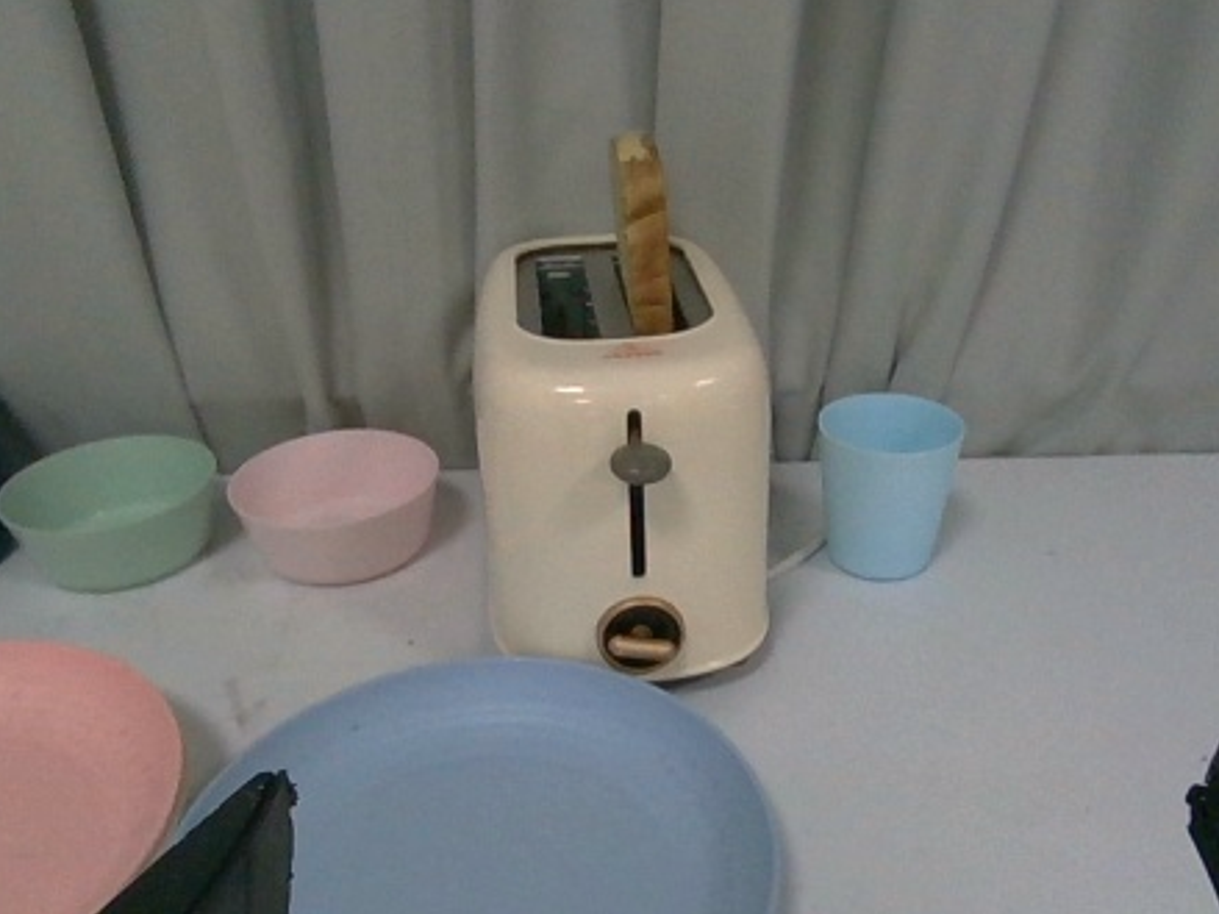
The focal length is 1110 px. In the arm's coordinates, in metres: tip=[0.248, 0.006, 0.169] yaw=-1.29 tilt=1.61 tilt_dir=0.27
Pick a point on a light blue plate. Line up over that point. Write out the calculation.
Light blue plate: pixel (512, 882)
Where the gripper would land: below the picture
Gap right in the picture ≈ -0.053 m
Gap up in the picture ≈ 0.241 m
Picture right, in the arm's axes = (cos(yaw), sin(yaw)) = (cos(-1.29), sin(-1.29)) = (0.277, -0.961)
Picture up, in the arm's axes = (-sin(yaw), cos(yaw)) = (0.961, 0.277)
Move = gap right × picture right + gap up × picture up = -0.053 × (0.277, -0.961) + 0.241 × (0.961, 0.277) = (0.217, 0.118) m
New position = tip + move = (0.248, 0.006) + (0.217, 0.118) = (0.465, 0.124) m
Length of the move = √(0.217² + 0.118²) = 0.247 m
Lined up to begin with (within 0.02 m)? 0.247 ≥ 0.02, so no
